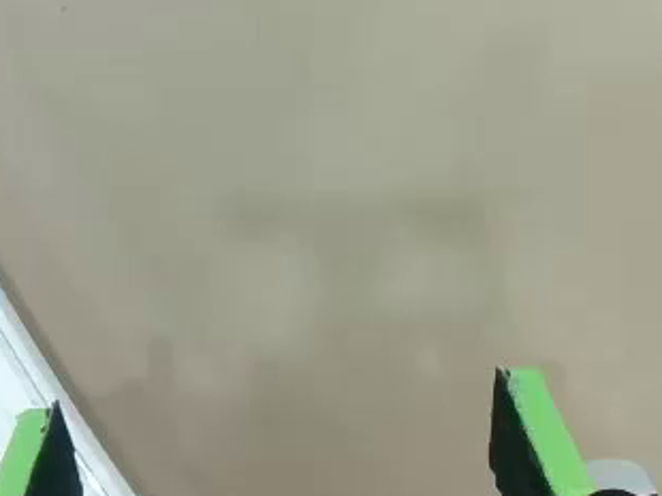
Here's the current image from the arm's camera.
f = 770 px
**Question:** Can you tell if pixel x=295, y=383 is more than 100 millimeters away from the camera? Return a boolean.
**Answer:** True

**Question:** Depth to pixel x=466, y=199, please. (Unit: mm) No need to be exact. Tell me briefly.
**Answer:** 245 millimeters.

**Question:** Between pixel x=599, y=490 and pixel x=605, y=279, which is nearer the lens? Tell me briefly.
**Answer:** Going with pixel x=599, y=490.

**Question:** the depth at pixel x=208, y=39? (Unit: mm) No need to be exact. Answer in a sentence.
**Answer:** Its depth is about 251 millimeters.

**Question:** How far does the camera sit from pixel x=5, y=413? (Unit: mm) No need to be exact. Tell me briefly.
**Answer:** 243 millimeters, roughly.

**Question:** What distance is pixel x=458, y=336 from the camera at? (Unit: mm) No need to be exact. Tell me briefly.
**Answer:** About 243 millimeters from the camera.

